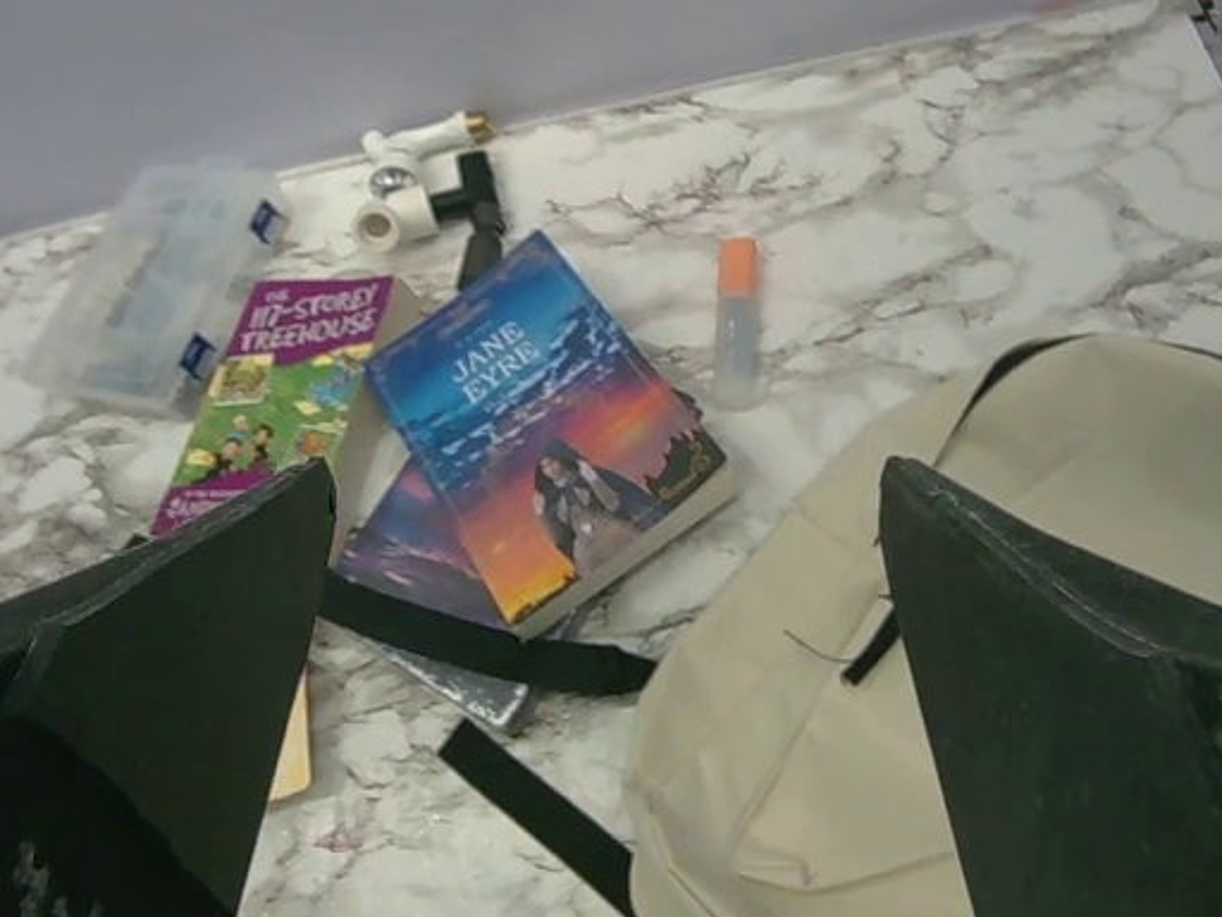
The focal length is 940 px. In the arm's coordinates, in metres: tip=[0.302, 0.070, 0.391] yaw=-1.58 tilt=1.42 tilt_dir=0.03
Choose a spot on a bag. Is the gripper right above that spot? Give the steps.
Bag: at (822, 739)
Going straight down, the gripper lands at: (801, 781)
Offset right in the picture ≈ 0.012 m
Offset up in the picture ≈ 0.018 m
Picture right, in the arm's axes = (cos(yaw), sin(yaw)) = (cos(-1.58), sin(-1.58)) = (-0.009, -1.000)
Picture up, in the arm's axes = (-sin(yaw), cos(yaw)) = (1.000, -0.009)
Move = offset right · picture right + offset up · picture up = 0.012 · (-0.009, -1.000) + 0.018 · (1.000, -0.009) = (0.018, -0.012) m
Target = tip + move = (0.302, 0.070) + (0.018, -0.012) = (0.320, 0.058) m
Distance to move = √(0.018² + (-0.012)²) = 0.022 m
Lined up (within 0.02 m)? 0.022 ≥ 0.02, so no
